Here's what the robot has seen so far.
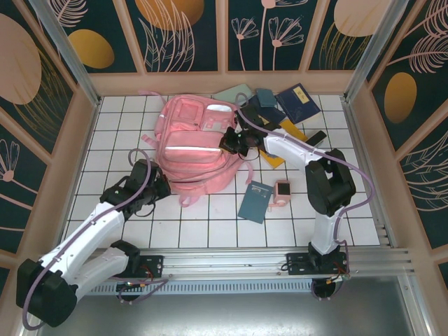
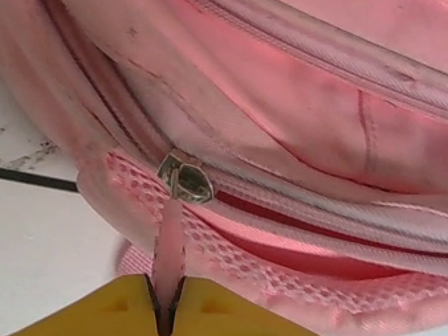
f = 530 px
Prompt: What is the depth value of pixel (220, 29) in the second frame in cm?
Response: 14.6 centimetres

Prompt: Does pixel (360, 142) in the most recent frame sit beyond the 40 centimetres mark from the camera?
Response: no

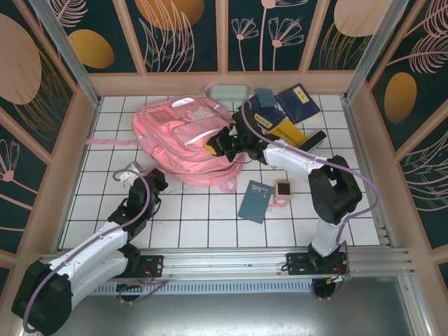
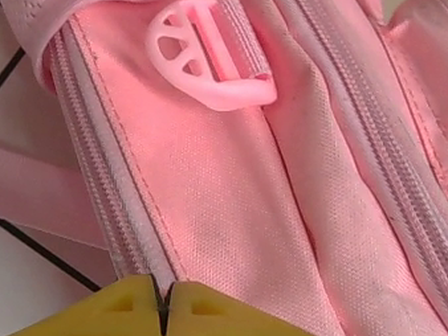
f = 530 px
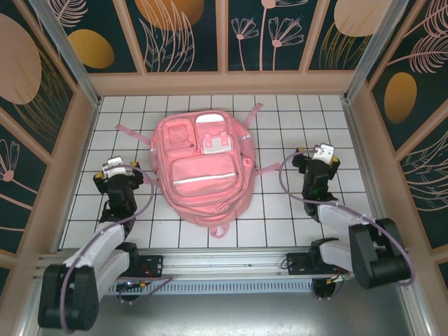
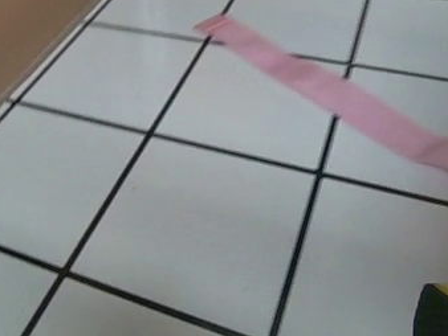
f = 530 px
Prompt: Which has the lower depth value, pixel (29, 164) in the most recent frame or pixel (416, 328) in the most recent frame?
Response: pixel (416, 328) in the most recent frame

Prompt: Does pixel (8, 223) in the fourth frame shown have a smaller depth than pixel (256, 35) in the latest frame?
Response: yes

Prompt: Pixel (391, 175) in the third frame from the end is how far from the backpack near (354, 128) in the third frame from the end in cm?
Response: 1.6 centimetres

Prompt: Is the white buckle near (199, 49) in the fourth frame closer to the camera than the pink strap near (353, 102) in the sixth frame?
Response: yes

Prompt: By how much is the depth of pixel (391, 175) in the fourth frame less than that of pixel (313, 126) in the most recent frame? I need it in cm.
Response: 16.3 centimetres

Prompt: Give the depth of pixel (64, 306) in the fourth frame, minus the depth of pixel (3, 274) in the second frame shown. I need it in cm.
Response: 3.9 centimetres

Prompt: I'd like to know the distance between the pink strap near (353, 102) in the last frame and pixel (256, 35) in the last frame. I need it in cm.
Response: 9.4 centimetres

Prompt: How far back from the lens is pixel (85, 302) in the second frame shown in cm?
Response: 8.1 centimetres

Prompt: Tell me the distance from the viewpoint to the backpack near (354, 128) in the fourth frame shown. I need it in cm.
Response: 15.2 centimetres

